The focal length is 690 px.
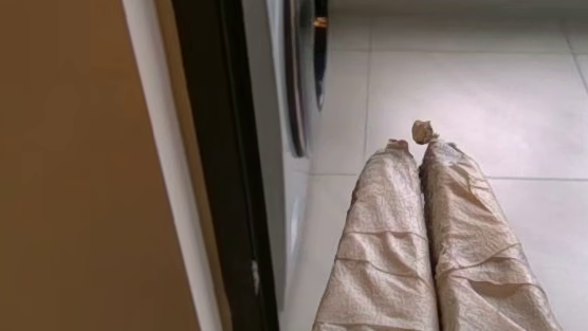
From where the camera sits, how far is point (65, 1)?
443 millimetres

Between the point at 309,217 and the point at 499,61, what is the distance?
2.673 ft

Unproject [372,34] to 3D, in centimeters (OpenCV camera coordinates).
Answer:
(24.7, -39.1, 206.5)

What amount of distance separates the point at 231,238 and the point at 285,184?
38.1 centimetres

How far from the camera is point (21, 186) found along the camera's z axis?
54.1 centimetres

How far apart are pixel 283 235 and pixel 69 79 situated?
26.00 inches

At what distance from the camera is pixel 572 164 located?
1544 mm

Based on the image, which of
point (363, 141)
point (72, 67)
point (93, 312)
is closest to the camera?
point (72, 67)

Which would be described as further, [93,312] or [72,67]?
[93,312]

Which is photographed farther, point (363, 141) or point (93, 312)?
point (363, 141)

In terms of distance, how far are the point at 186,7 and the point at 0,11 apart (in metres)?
0.131

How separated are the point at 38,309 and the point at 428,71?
1.453 meters

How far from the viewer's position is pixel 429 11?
7.096 ft

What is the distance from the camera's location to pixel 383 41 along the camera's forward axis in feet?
6.659

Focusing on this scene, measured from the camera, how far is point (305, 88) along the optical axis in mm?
1089

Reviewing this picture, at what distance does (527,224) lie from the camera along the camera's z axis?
1.404m

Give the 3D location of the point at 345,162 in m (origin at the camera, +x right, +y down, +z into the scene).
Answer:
(0.129, -0.008, 1.603)

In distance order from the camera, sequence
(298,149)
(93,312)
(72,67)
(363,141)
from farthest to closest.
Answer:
1. (363,141)
2. (298,149)
3. (93,312)
4. (72,67)

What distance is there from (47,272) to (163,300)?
0.325 feet

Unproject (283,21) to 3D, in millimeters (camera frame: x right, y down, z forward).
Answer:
(-8, -194, 947)

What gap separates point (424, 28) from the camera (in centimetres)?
208.8

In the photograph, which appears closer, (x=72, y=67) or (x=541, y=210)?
(x=72, y=67)

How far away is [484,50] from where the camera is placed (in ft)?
6.466
